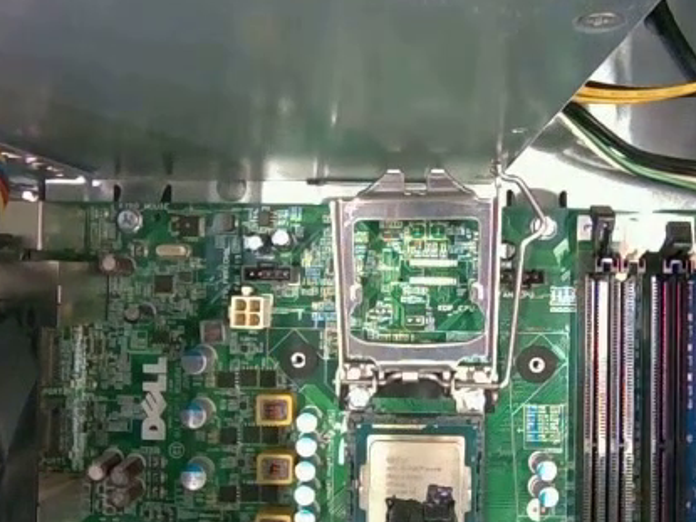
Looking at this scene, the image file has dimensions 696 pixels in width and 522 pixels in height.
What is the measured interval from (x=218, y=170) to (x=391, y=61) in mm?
115

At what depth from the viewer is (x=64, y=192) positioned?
0.748 ft

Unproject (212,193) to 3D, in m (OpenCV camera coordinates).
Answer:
(-0.045, -0.022, 0.225)

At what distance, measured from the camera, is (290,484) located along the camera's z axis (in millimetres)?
211

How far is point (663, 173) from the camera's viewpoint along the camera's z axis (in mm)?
202

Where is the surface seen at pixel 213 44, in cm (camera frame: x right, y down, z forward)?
(-1.9, -3.1, 9.7)

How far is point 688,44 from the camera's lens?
8.34 inches

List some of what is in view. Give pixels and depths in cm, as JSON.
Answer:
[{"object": "cpu", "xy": [415, 477], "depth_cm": 20.3}, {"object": "grey power supply box", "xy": [267, 39], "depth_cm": 9.4}]

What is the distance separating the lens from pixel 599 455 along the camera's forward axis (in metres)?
0.201

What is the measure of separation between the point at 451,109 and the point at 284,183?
105 mm

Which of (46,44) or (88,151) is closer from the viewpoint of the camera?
(46,44)

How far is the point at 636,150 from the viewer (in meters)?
0.199

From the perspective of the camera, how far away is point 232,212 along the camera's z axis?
218 millimetres

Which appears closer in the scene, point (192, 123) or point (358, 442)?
point (192, 123)

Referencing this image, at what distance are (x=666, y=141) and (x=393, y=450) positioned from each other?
13.6 centimetres

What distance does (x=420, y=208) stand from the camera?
189 millimetres

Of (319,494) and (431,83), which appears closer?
(431,83)

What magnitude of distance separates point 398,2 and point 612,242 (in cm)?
13.9
